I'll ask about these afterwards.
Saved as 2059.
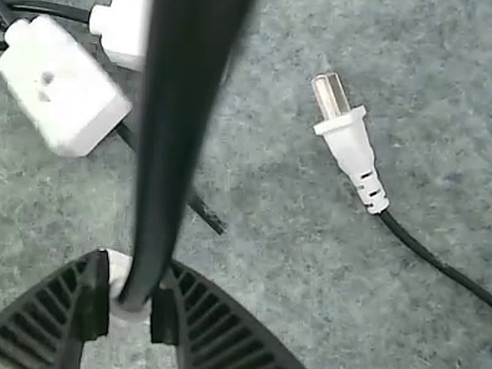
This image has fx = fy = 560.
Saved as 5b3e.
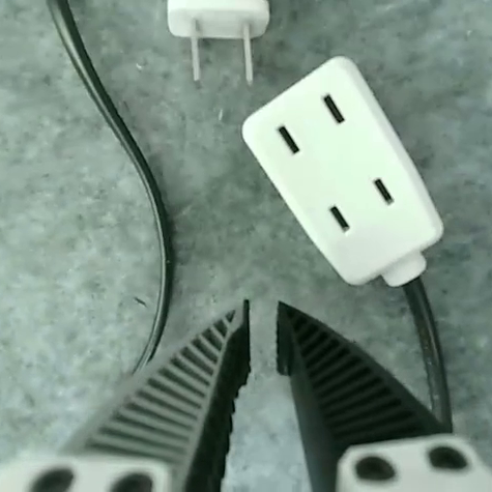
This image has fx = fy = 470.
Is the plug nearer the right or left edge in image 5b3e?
right
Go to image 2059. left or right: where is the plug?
left
